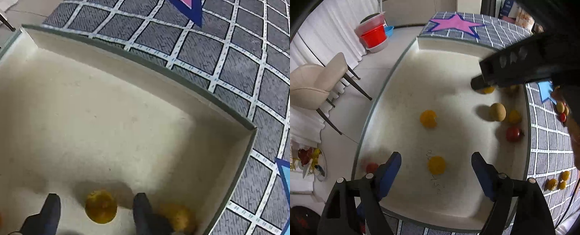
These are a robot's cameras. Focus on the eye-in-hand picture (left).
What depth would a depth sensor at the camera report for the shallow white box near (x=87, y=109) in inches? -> around 6.0 in
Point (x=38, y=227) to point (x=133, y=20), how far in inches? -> around 7.6 in
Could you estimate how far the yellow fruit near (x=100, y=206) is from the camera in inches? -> around 4.3 in
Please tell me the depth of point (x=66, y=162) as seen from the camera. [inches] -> around 5.4 in
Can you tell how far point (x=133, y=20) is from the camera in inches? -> around 7.3 in
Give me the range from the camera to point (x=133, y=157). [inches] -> around 5.4 in
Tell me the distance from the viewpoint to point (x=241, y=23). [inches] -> around 7.3 in
